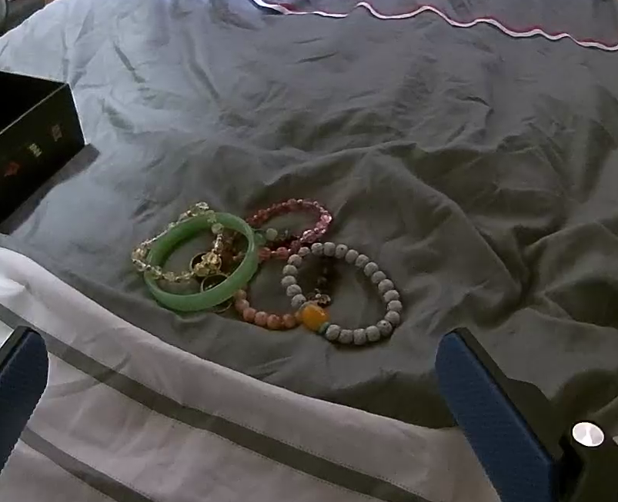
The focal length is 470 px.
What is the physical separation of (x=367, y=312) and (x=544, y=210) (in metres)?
0.160

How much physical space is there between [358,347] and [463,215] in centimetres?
12.1

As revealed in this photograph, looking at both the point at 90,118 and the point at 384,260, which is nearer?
the point at 384,260

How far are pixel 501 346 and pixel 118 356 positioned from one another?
0.215 metres

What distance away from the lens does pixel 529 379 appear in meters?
0.232

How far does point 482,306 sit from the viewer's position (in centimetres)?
27.8

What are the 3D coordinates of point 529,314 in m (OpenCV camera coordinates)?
(0.138, 0.041, 0.273)

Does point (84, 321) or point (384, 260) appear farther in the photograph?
point (384, 260)

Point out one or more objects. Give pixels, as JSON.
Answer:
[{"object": "smooth jade bangle", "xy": [202, 272]}]

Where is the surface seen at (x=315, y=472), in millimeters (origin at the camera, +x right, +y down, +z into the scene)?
(6, 105, 210)

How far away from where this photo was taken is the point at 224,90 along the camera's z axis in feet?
1.482

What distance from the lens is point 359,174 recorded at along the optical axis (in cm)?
33.4

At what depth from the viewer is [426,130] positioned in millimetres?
387

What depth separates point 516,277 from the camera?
0.295 metres

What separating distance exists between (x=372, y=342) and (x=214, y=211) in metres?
0.145

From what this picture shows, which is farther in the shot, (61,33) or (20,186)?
(61,33)

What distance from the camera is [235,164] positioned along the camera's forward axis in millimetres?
350

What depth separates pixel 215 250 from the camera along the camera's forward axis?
0.307m
